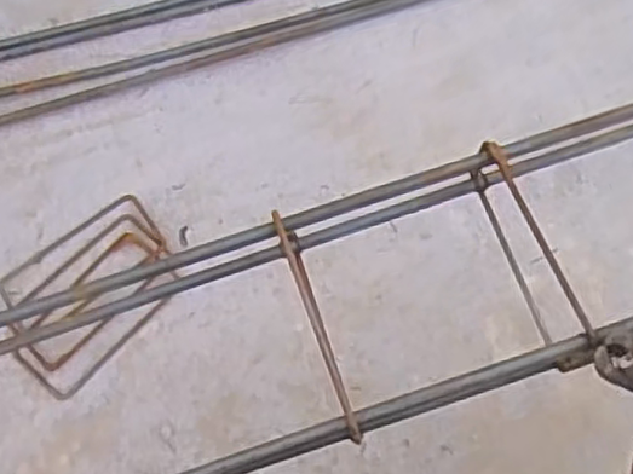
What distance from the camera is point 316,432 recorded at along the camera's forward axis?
1.554 feet

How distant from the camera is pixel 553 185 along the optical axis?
30.85 inches

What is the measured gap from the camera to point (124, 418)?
69.8 cm

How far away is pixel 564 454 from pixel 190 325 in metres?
0.33

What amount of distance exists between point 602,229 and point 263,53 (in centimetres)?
36.4

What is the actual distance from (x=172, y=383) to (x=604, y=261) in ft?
1.35

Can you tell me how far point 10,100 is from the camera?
77.4 centimetres

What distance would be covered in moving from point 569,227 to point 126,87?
1.457ft

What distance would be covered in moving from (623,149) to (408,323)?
0.854ft

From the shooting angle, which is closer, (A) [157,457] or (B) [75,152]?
(A) [157,457]

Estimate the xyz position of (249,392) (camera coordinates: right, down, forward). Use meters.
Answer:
(-0.058, 0.132, 0.705)

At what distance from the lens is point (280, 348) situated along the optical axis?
71.3 cm

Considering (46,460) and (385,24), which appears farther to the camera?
(385,24)

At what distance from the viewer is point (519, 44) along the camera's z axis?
32.31 inches

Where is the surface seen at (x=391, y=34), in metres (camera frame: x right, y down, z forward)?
(0.074, -0.203, 0.815)

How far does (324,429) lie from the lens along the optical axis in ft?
1.56

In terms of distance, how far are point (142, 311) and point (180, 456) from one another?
0.425 ft

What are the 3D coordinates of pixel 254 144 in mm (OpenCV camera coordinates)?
(-60, -90, 783)

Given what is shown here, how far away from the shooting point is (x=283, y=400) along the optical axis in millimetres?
701

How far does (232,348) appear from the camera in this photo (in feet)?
2.35

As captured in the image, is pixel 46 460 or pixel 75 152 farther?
pixel 75 152
